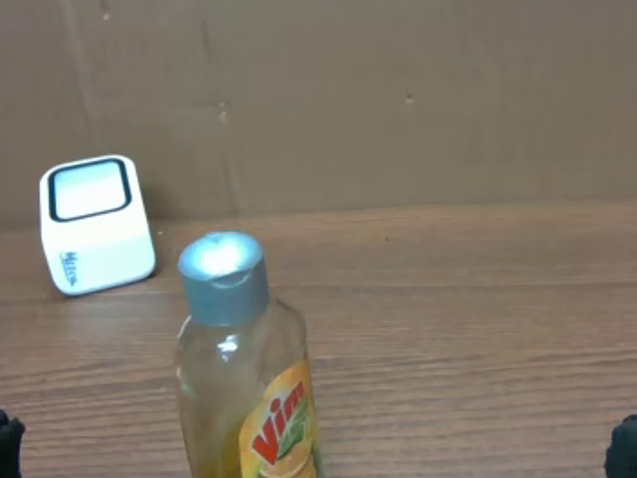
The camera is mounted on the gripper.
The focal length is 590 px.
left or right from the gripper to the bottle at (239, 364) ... left
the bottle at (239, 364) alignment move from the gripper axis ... 3.5 cm to the left, 6.8 cm down
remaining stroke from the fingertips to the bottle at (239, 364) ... 10.8 cm
